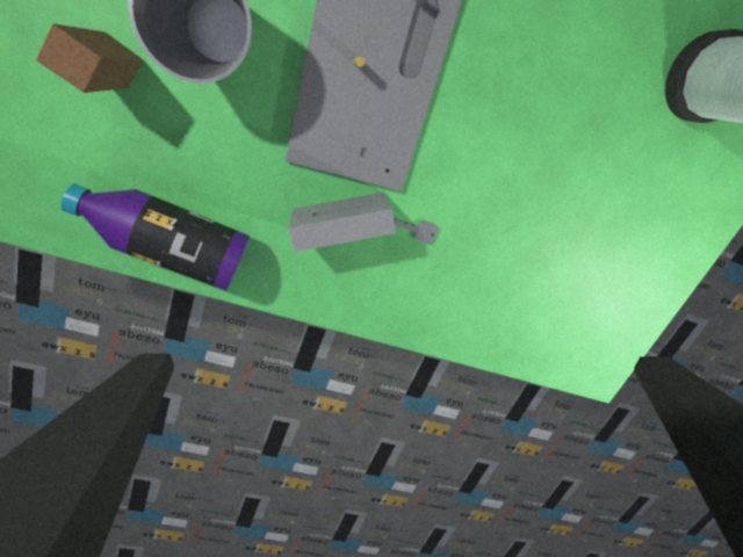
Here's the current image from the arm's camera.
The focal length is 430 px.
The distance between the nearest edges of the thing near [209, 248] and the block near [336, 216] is 5 cm.
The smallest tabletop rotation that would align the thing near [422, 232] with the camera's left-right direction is 21°.
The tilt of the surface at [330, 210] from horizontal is 90°.
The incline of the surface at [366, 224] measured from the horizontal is 0°.
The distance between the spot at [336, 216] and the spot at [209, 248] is 13 cm.
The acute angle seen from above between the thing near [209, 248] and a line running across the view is 27°.
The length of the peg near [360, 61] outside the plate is 4 cm.
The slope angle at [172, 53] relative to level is 82°.
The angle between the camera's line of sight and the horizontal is 64°.
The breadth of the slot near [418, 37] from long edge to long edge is 2 cm.
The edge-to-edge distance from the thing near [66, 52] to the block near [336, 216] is 20 cm.
